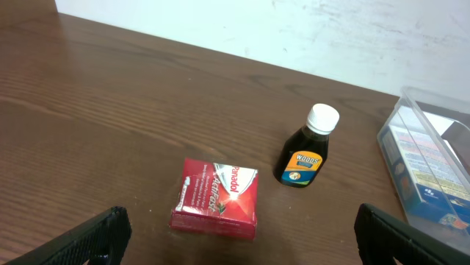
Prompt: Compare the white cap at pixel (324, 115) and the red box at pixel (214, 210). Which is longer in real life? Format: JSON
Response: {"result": "red box"}

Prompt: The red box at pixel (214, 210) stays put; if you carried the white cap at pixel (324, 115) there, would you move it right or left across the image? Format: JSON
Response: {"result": "left"}

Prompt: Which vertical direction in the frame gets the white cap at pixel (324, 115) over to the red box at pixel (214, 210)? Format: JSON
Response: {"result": "down"}

